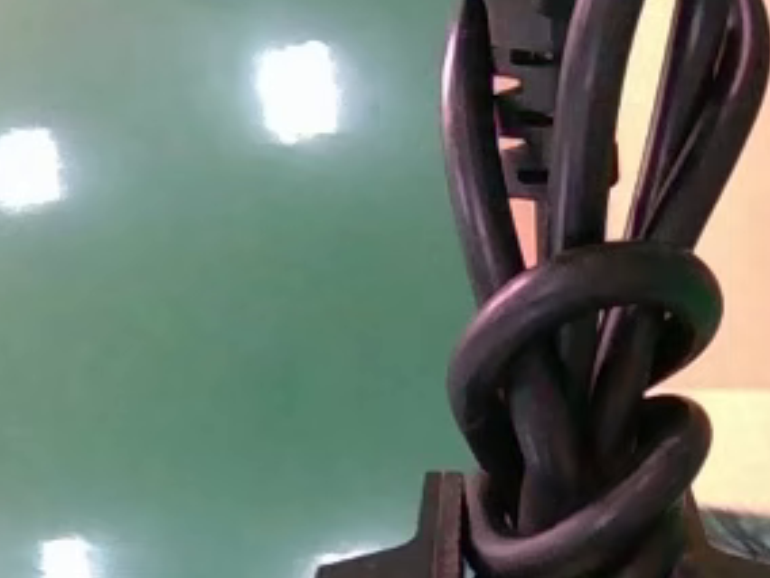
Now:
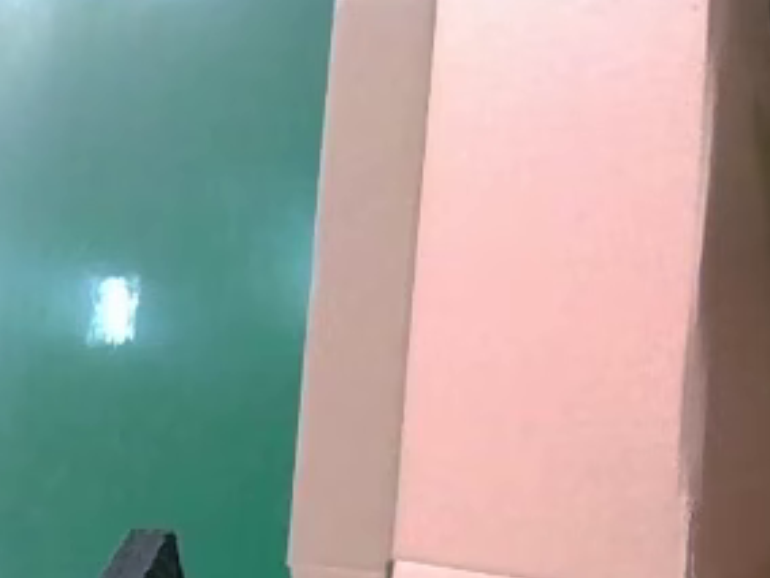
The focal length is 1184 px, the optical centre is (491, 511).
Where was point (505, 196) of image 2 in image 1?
hidden
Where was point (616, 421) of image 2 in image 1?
out of view
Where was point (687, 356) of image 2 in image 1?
out of view
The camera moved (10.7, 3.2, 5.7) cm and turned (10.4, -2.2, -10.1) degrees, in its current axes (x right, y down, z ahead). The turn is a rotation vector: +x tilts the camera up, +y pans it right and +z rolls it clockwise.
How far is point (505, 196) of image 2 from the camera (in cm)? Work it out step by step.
Same point in image 1: hidden, so can't triangulate
Depth ≈ 39.5 cm
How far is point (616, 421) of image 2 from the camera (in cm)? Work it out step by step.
Same point in image 1: out of view, so can't triangulate
Depth ≈ 33.9 cm
